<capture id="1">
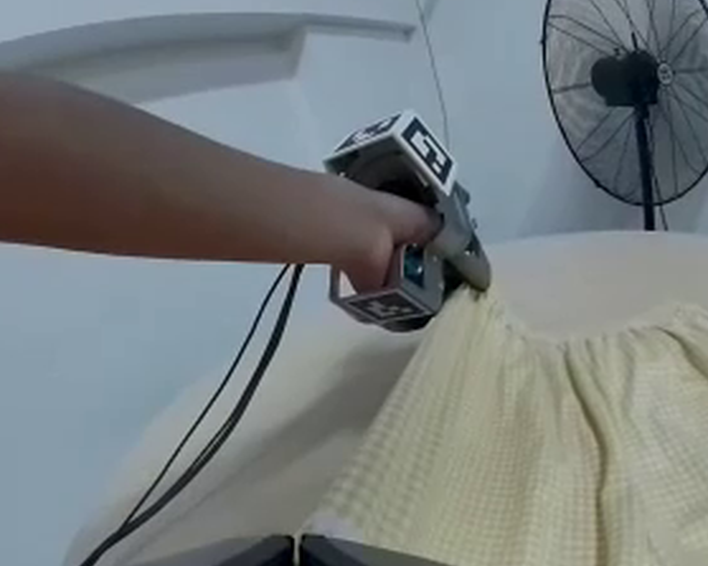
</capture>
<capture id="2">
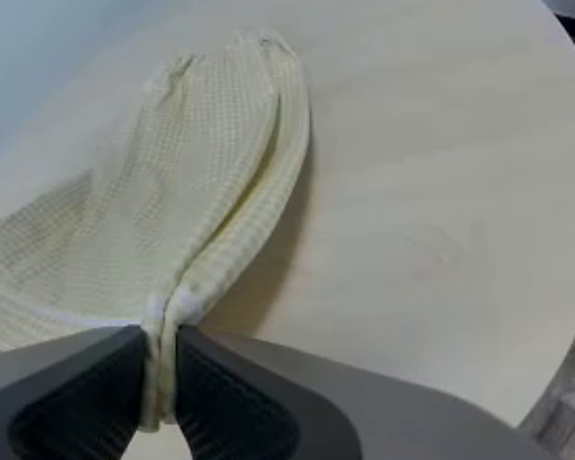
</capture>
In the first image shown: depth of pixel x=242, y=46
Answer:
roughly 107.0 centimeters
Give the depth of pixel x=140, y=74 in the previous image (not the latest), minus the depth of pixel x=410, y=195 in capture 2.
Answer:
64.4 centimeters
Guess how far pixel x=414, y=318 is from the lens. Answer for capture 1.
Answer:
roughly 32.4 centimeters
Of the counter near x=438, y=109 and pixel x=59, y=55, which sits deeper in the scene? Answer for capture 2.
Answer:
pixel x=59, y=55
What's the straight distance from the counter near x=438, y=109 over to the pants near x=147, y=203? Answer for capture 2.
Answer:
roughly 21.7 centimeters
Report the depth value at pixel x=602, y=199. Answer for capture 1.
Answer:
roughly 147.0 centimeters
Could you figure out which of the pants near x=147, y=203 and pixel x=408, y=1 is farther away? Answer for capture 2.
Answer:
pixel x=408, y=1
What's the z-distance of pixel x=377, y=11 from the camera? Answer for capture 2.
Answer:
roughly 29.7 centimeters
